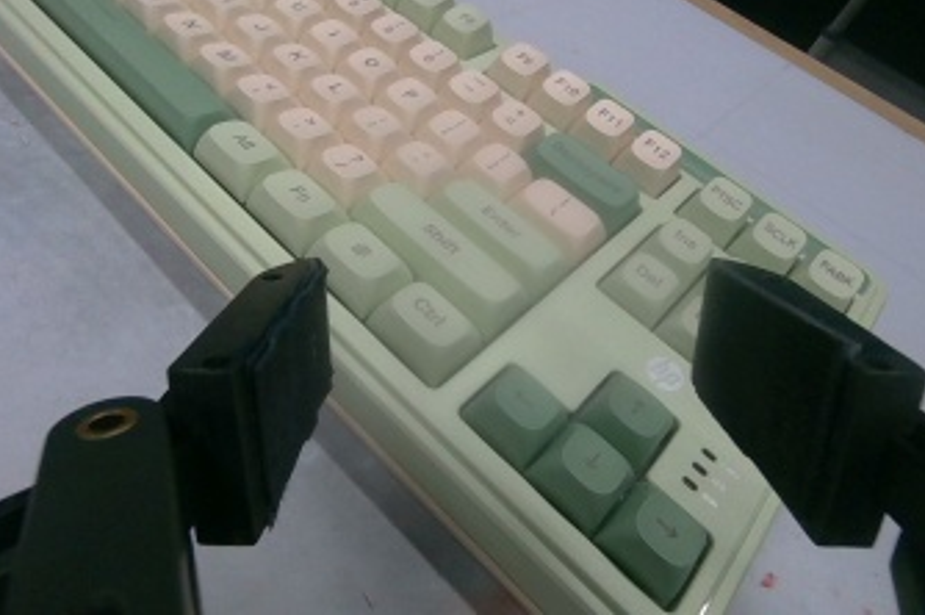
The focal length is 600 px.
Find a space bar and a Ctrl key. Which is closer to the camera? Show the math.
Space bar: pixel (139, 65), depth ~ 17.0 cm
Ctrl key: pixel (422, 328), depth ~ 13.7 cm
Depths: 13.7 < 17.0
Closer: Ctrl key
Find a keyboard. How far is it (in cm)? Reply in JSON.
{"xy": [319, 114], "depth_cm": 18.0}
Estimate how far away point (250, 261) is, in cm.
14.7
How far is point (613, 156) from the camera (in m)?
0.20
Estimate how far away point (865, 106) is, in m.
0.38
